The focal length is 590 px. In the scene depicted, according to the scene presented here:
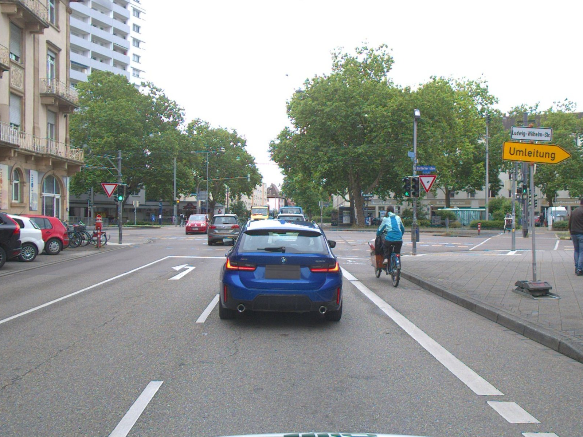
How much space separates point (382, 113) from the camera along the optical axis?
62.7 metres

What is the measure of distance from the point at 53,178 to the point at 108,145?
4286 centimetres

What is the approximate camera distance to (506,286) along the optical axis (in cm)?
1210

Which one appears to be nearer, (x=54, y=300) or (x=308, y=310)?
(x=308, y=310)

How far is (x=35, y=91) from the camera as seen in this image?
34520 millimetres

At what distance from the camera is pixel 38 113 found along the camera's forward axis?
34.9 metres

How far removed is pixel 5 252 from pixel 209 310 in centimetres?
1042

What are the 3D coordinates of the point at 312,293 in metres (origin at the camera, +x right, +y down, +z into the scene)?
(0.28, 0.93, 7.69)

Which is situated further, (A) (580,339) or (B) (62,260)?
(B) (62,260)

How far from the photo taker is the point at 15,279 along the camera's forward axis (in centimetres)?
1549

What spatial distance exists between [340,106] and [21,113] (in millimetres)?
38147

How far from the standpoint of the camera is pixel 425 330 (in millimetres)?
8111

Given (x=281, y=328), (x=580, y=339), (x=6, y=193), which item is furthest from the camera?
(x=6, y=193)

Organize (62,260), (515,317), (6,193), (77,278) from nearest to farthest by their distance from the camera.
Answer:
(515,317)
(77,278)
(62,260)
(6,193)

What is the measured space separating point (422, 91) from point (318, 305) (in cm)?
6230

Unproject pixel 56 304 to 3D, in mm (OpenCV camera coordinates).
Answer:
(-4234, 1480, 10661)

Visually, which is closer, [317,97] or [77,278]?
[77,278]

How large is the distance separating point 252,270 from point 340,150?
59.3 metres

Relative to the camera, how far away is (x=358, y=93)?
65.4 metres

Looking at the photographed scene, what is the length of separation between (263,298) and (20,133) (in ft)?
97.3

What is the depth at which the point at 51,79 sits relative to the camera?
124ft

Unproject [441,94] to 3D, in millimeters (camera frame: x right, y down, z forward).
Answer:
(16976, -13378, 66195)

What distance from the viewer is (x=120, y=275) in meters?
15.9
